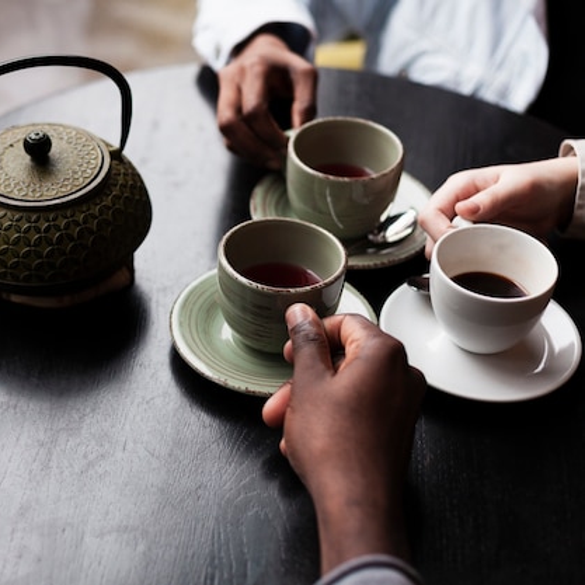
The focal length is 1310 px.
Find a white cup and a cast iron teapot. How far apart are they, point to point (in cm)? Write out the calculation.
White cup: at (490, 277), depth ≈ 94.8 cm
Cast iron teapot: at (37, 204), depth ≈ 92.4 cm
Difference across the image ≈ 33.1 cm
Depth difference = 94.8 - 92.4 = 2.4 cm
Distance = √(difference across the image² + depth difference²) = √(33.1² + 2.4²) = 33.2 cm
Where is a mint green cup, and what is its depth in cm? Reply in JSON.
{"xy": [277, 296], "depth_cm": 88.6}
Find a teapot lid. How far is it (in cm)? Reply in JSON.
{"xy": [39, 164], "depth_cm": 94.5}
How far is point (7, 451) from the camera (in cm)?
88.6
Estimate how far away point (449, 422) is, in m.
0.90
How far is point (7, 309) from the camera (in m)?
0.99
